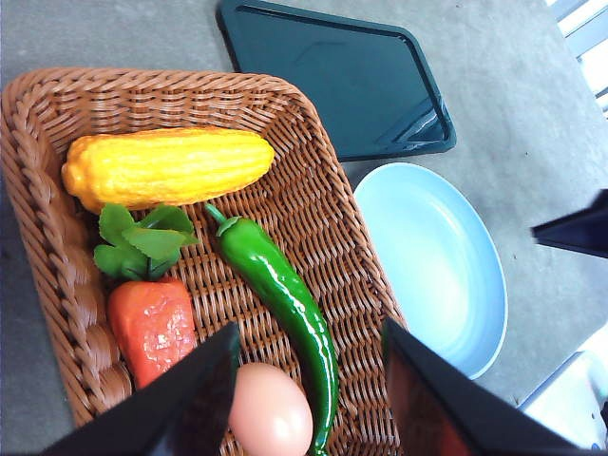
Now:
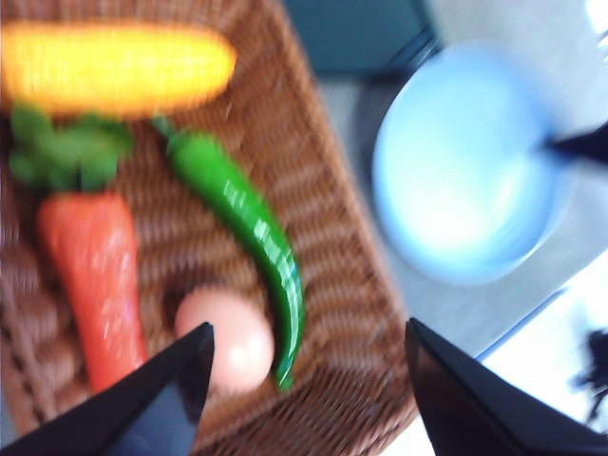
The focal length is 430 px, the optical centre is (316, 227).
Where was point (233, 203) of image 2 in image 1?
[274, 280]
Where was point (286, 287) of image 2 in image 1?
[324, 355]
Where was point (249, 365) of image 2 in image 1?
[292, 436]
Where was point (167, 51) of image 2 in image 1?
[221, 152]
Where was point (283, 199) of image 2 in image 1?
[316, 273]
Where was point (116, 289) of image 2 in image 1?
hidden
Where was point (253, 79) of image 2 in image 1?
[288, 168]
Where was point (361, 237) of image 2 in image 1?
[388, 309]
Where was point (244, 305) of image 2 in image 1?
[286, 376]
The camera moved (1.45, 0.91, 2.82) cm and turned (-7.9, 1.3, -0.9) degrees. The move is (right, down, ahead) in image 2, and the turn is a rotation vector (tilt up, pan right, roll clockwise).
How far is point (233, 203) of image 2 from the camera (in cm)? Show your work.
In image 1: (274, 280)
Lens distortion: small
With the camera's turn undone = (274, 280) rotated by (7.9, -1.3, 0.9) degrees = (264, 220)
Parallax in x = 264 - 233 = 31 px
Pixels from centre = 264 - 316 = -52 px
Depth = (focal length * move right - pixels from centre * move ahead) / parallax = (430 * 1.45 - (-52) * 2.82) / 31 = (623.5 - (-146.64)) / 31 = 770.14 / 31 = 24.8 cm
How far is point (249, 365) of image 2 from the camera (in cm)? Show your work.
In image 1: (292, 436)
Lens distortion: small
With the camera's turn undone = (292, 436) rotated by (7.9, -1.3, 0.9) degrees = (281, 367)
Parallax in x = 281 - 249 = 32 px
Pixels from centre = 281 - 316 = -35 px
Depth = (focal length * move right - pixels from centre * move ahead) / parallax = (430 * 1.45 - (-35) * 2.82) / 32 = (623.5 - (-98.7)) / 32 = 722.2 / 32 = 22.6 cm
